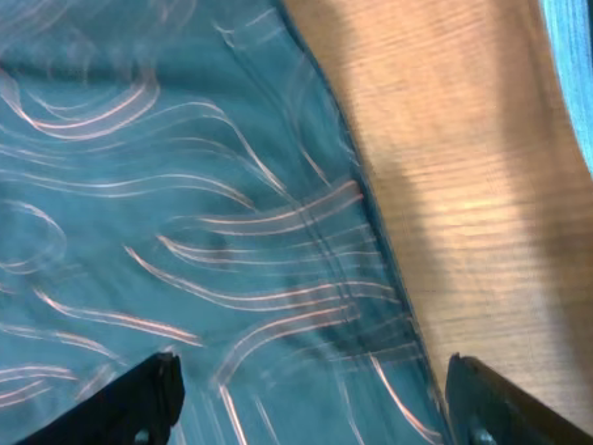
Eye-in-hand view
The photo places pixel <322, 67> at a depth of 137 mm.
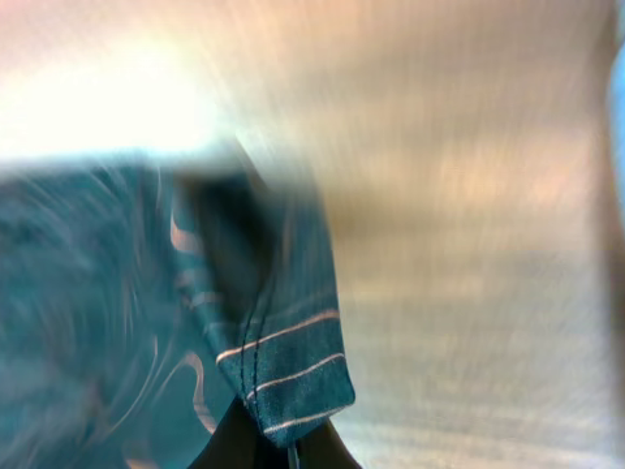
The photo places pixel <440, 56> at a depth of 302 mm.
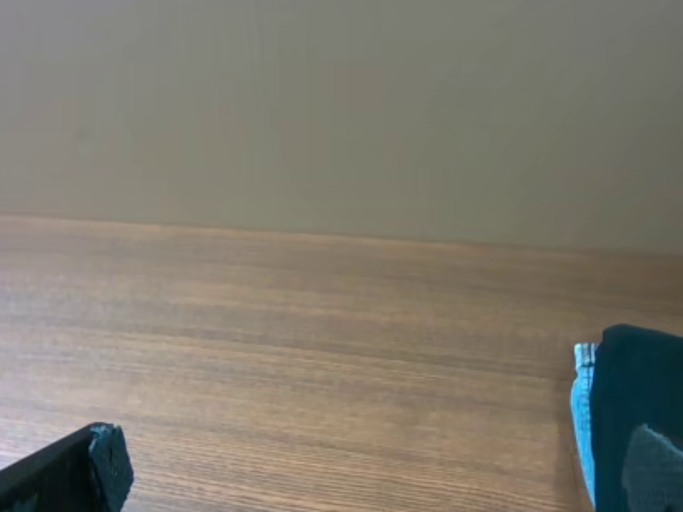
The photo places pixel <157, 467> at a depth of 339 mm.
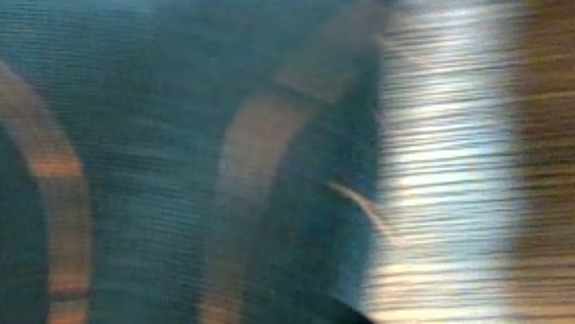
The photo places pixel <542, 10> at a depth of 108 mm.
